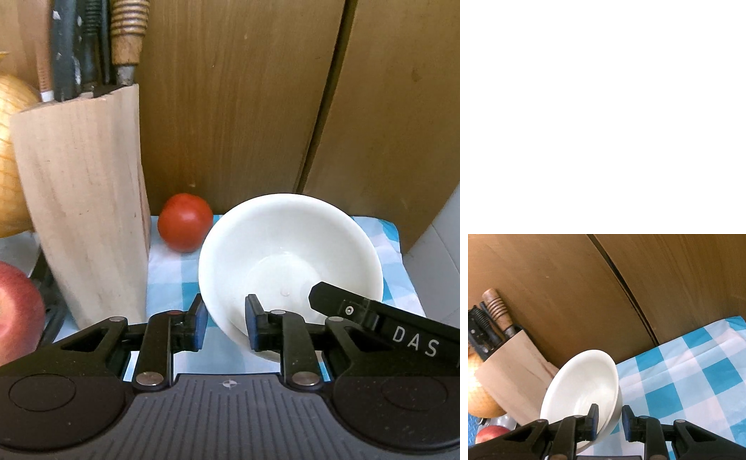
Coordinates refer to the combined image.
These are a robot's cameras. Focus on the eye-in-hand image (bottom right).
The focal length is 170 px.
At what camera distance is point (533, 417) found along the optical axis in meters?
0.252

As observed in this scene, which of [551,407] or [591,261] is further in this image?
[591,261]

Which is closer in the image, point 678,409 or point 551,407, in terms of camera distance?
point 551,407

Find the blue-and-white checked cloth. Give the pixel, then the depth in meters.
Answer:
(709, 384), 0.232 meters

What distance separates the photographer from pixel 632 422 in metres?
0.096

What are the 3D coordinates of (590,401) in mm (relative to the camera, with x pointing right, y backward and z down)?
(-18, -178, 59)

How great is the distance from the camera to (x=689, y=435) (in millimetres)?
65

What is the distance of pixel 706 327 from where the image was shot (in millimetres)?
320

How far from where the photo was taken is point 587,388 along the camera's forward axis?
0.187m

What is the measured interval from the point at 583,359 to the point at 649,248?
0.209 metres

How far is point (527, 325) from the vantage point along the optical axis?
1.044 ft

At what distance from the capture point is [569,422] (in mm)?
84

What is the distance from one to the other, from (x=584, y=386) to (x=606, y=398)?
33 mm

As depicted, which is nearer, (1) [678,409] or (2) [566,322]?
(1) [678,409]

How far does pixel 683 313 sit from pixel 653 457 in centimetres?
31.3

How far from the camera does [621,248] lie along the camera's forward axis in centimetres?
24.0

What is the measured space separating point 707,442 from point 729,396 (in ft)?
0.662

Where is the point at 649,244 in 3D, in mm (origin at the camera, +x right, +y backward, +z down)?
(67, -234, -170)
